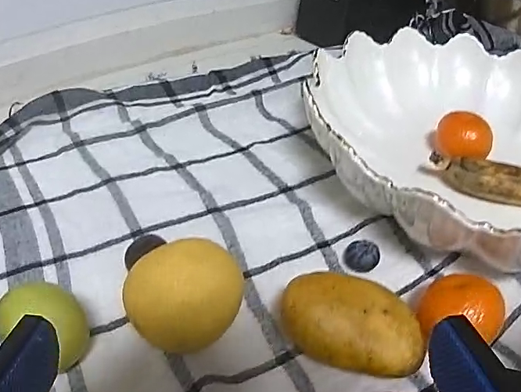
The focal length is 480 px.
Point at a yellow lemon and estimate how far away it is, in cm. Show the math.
Location: (181, 293)
Edge pixels: (122, 292), (241, 299)
Size in pixels = √((241 - 122)² + (299 - 292)²) = 119 px
Actual size ≈ 5.8 cm
Depth = focal length × actual size / size in pixels = 480 × 5.8 / 119 = 23.4 cm
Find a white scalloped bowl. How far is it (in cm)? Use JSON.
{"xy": [351, 92], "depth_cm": 39.0}
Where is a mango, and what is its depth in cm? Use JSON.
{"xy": [351, 322], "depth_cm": 21.5}
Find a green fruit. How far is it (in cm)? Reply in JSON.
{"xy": [61, 306], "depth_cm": 21.4}
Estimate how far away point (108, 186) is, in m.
0.348
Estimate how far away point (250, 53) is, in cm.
53.9
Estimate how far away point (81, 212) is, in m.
0.325
